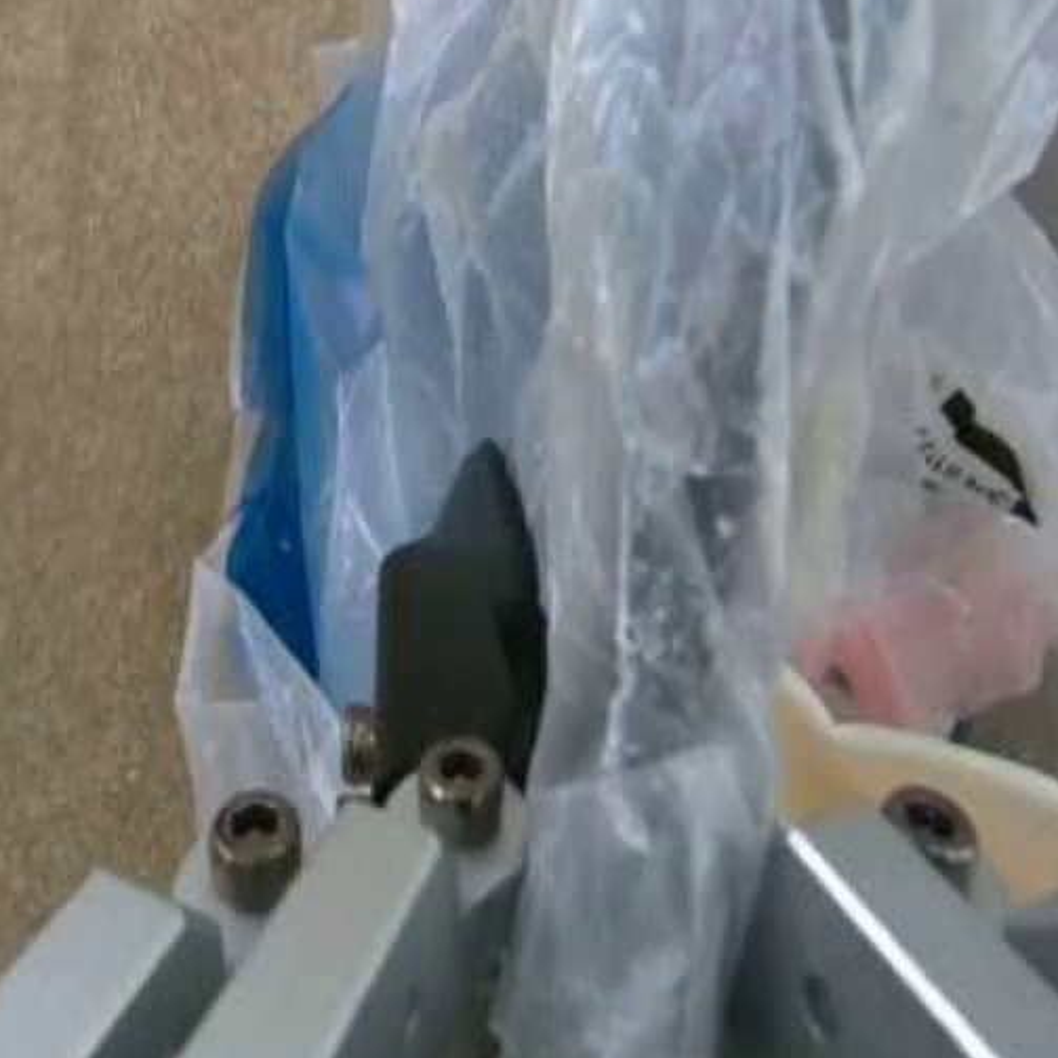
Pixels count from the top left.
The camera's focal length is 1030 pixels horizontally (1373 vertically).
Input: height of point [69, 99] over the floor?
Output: Its height is 0.0 centimetres.
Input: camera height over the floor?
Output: It's 35.9 centimetres up.
